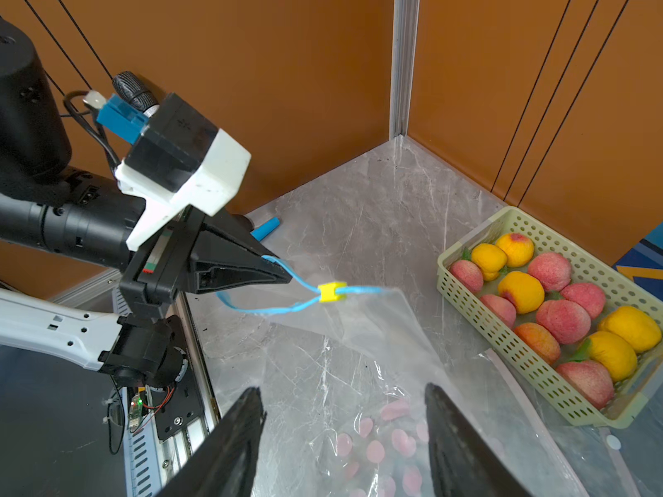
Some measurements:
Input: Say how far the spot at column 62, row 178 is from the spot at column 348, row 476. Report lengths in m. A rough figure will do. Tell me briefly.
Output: Looks like 0.45 metres.
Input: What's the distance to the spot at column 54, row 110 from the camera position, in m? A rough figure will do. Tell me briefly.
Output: 0.16 metres from the camera.
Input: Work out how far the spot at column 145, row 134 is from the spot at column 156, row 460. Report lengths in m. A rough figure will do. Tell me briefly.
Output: ~0.50 metres
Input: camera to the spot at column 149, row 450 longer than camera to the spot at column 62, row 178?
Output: Yes.
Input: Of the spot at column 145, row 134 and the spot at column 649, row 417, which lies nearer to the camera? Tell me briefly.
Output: That would be the spot at column 145, row 134.
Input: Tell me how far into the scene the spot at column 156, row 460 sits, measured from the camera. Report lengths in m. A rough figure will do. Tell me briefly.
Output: Roughly 0.44 metres.
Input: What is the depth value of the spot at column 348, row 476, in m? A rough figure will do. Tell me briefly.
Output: It's roughly 0.40 metres from the lens.
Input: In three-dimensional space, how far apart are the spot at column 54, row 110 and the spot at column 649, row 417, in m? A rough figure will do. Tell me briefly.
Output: My estimate is 0.72 metres.
